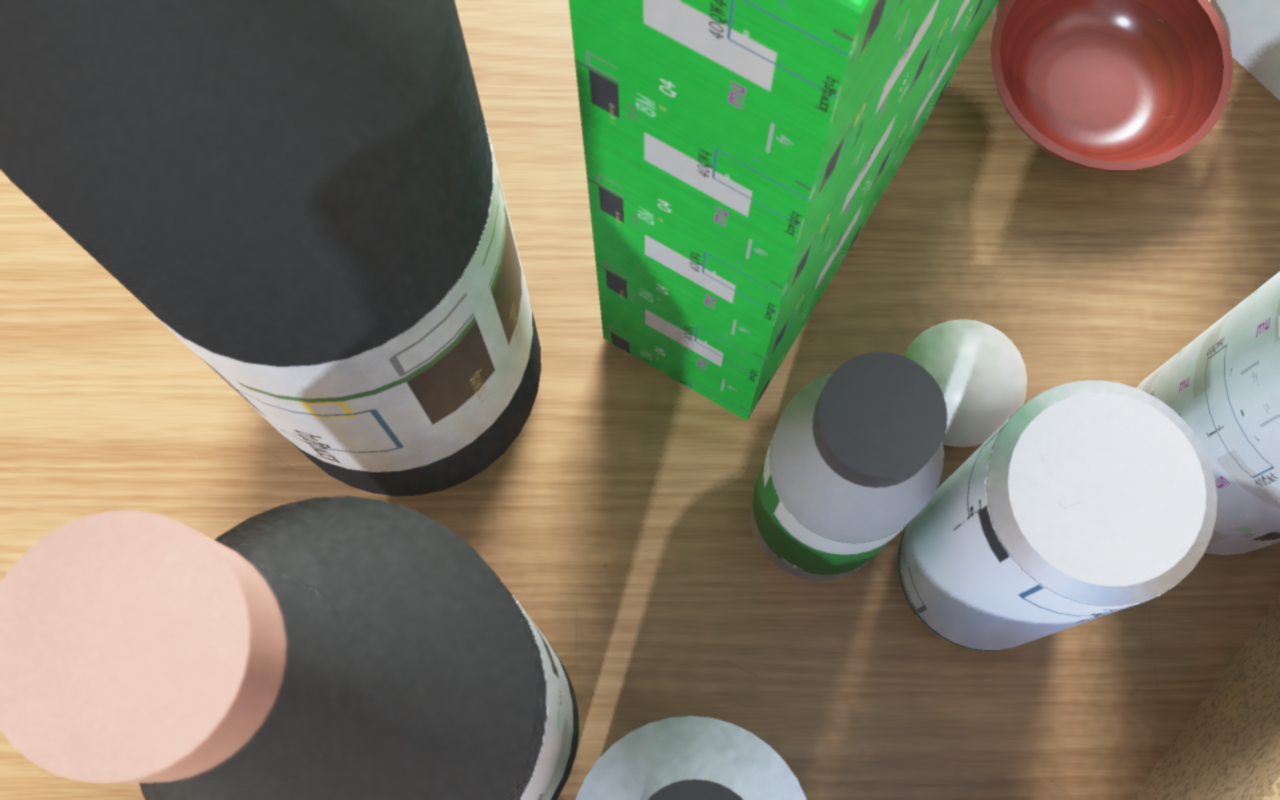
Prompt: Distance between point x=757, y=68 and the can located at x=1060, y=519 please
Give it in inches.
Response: Around 5.4 inches.

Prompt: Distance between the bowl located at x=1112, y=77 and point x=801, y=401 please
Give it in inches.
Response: Around 8.1 inches.

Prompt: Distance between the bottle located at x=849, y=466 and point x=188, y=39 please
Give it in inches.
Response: Around 7.1 inches.

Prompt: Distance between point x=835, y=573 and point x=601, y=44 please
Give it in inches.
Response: Around 8.5 inches.

